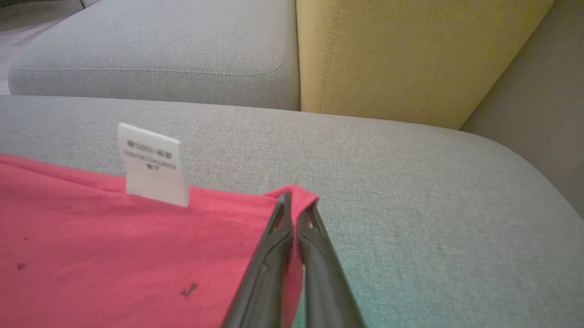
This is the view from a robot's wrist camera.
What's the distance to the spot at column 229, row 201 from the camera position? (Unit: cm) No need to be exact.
15 cm.
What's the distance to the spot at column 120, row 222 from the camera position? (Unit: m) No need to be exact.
0.13 m.
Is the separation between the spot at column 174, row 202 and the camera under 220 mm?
Yes.
